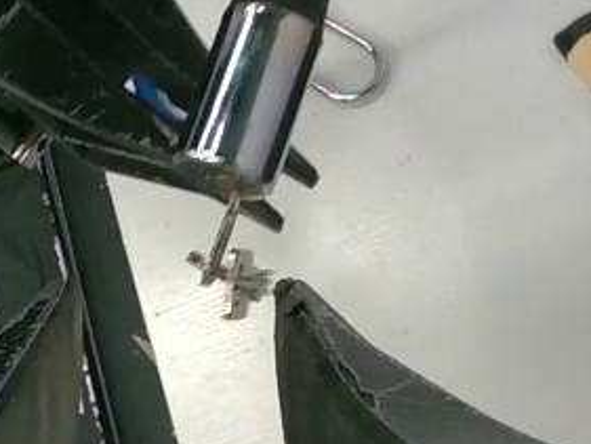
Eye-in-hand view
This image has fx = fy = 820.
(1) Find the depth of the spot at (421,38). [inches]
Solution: 21 inches
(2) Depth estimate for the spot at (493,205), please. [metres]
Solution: 0.50 metres
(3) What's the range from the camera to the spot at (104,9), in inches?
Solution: 9 inches
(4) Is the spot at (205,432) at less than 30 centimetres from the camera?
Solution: no
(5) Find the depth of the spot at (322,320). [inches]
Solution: 5 inches
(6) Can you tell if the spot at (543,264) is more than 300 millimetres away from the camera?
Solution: yes
